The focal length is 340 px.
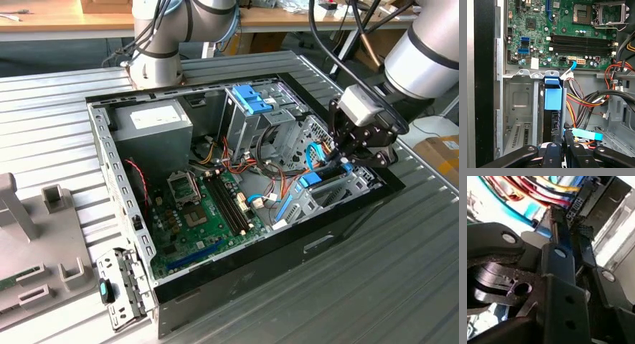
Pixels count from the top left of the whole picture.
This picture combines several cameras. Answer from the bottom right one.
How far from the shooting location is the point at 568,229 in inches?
5.99

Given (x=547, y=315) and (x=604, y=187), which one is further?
(x=604, y=187)

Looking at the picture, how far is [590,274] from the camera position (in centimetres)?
12.7

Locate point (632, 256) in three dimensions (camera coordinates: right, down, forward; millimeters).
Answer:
(80, -3, 329)

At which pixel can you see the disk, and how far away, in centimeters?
[594, 183], 17.0 centimeters

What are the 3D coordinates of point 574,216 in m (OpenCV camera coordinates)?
(0.012, -0.023, 0.177)

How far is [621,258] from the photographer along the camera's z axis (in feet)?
1.146

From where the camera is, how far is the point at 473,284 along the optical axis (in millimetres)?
110

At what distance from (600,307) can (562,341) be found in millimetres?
36

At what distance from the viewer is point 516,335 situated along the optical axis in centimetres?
8.3

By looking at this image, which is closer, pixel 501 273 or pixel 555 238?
pixel 501 273

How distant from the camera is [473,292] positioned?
0.111m

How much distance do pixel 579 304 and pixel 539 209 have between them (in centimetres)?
9.0

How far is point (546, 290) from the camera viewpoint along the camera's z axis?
9.5cm

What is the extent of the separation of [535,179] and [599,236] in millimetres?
46

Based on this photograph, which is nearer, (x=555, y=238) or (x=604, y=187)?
(x=555, y=238)

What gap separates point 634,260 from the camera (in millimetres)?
321

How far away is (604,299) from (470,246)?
0.156 ft
